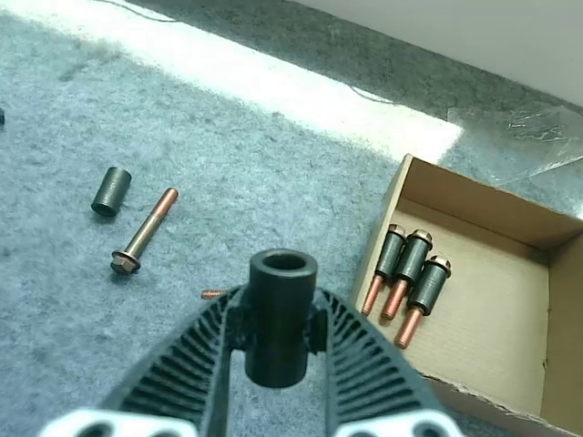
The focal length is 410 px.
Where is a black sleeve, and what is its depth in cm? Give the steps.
Location: (283, 338)
Edges: (268, 387), (283, 249)
Span in pixels = √((283 - 268)² + (387 - 249)²) = 139 px
Physical span ≈ 4.0 cm
Depth = focal length · physical span / span in pixels = 410 · 4.0 / 139 = 11.8 cm
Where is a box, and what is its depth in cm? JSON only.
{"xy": [496, 305], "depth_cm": 31.3}
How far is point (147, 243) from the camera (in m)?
0.296
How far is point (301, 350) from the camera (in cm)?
11.8
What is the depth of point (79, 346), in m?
0.258
